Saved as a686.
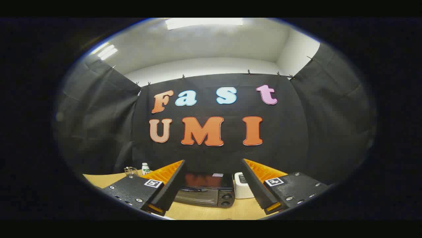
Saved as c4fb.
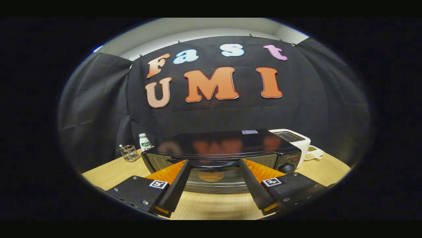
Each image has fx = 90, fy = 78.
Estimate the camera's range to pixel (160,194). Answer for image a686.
2.5 inches
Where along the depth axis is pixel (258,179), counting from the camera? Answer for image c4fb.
3.2 inches
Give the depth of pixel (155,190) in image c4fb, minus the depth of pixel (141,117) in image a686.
-32.6 inches
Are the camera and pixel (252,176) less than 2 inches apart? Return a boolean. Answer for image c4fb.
False
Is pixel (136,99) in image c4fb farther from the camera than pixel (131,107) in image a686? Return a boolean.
False
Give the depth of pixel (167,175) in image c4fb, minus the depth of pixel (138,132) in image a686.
-30.4 inches
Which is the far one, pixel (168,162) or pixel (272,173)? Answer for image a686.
Pixel (168,162)
